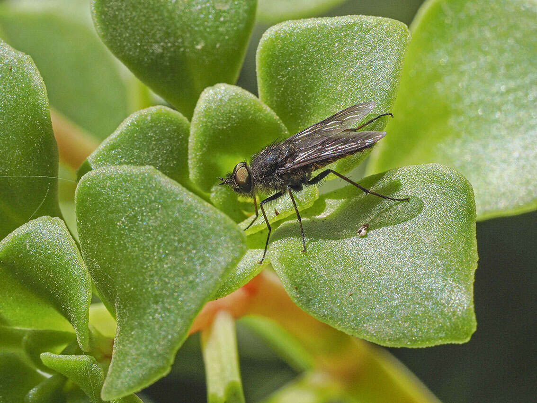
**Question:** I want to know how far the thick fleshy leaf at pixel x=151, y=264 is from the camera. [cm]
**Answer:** Estimated at 4 cm.

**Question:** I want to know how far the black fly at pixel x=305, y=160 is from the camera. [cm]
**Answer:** Estimated at 6 cm.

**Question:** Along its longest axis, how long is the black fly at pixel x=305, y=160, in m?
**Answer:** About 0.01 m.

